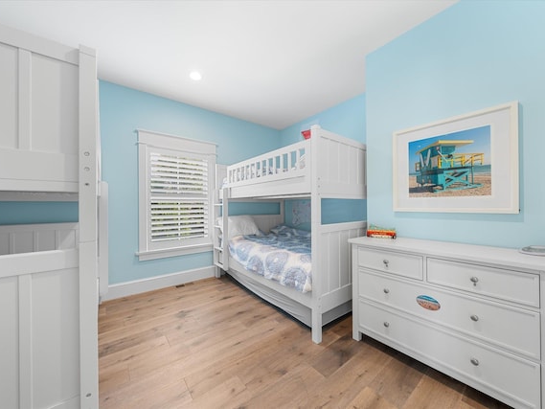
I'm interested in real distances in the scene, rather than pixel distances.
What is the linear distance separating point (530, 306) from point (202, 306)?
7.97ft

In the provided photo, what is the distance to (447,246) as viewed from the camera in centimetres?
154

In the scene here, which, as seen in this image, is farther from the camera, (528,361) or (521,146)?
(521,146)

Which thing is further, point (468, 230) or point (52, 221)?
point (52, 221)

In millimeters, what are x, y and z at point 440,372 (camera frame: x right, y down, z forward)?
(1078, 1091, 1476)

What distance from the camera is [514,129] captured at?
1.45 m

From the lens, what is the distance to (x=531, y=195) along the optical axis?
4.68 feet

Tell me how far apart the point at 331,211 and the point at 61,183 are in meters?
2.93

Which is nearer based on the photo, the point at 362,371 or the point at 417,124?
the point at 362,371

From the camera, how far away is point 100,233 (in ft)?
6.92

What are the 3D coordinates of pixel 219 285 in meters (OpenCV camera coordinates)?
(-0.74, 1.12, 2.94)

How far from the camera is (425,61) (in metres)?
1.84

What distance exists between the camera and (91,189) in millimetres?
810

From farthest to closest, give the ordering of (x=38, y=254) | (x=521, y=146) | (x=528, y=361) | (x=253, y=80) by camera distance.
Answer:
(x=253, y=80) → (x=521, y=146) → (x=528, y=361) → (x=38, y=254)

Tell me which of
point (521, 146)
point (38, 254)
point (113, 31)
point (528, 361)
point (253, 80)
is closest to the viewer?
point (38, 254)

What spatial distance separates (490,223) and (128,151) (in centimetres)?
353

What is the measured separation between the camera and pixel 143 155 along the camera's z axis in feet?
8.85

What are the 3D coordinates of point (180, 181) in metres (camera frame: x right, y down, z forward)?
(-1.33, -0.32, 3.02)

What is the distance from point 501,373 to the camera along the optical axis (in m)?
1.20

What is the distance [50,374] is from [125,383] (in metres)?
0.77

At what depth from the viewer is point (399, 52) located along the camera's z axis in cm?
199

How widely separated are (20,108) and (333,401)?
196 centimetres

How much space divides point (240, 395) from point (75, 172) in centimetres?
144
